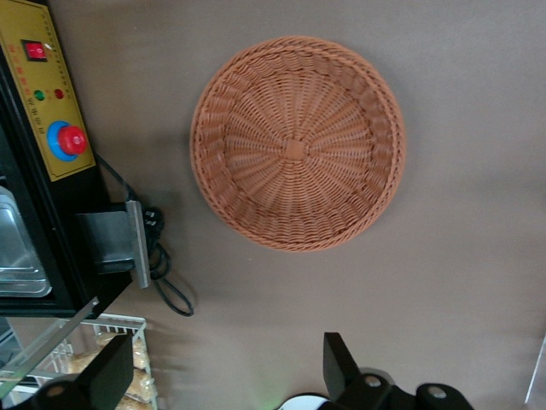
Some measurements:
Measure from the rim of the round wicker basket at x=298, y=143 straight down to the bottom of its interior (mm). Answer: 48
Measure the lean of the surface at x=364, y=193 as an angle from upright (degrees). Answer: 35
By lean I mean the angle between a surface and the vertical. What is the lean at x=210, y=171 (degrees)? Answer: 32
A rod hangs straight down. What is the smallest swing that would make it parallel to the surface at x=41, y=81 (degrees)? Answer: 5
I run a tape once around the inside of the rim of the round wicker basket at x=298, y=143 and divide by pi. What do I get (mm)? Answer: 275
